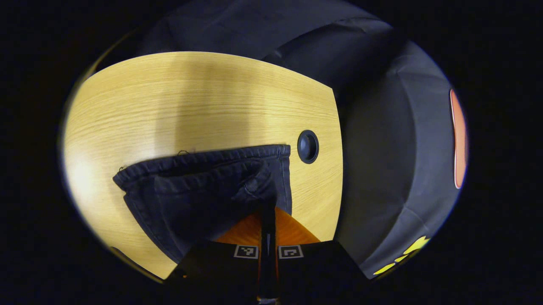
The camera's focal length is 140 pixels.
<question>Find the depth of the light wooden table at (191,93). Round it. Answer in a sentence.</question>
<answer>From the viewpoint of this photo, the light wooden table at (191,93) is 0.11m away.</answer>
<question>For point (358,144) and point (198,134), whose distance to the camera is larger? Answer in a sentence.</question>
<answer>Looking at point (358,144) and point (198,134), the one further back is point (358,144).</answer>
<question>Please tell me the depth of point (172,162) as seen from the camera. Round it. Answer in a sentence.</question>
<answer>Along the camera's viewing axis, point (172,162) is 0.10m out.</answer>
<question>does point (325,61) sit further than 0.1m away from the lens
Return a boolean.</question>
<answer>true</answer>
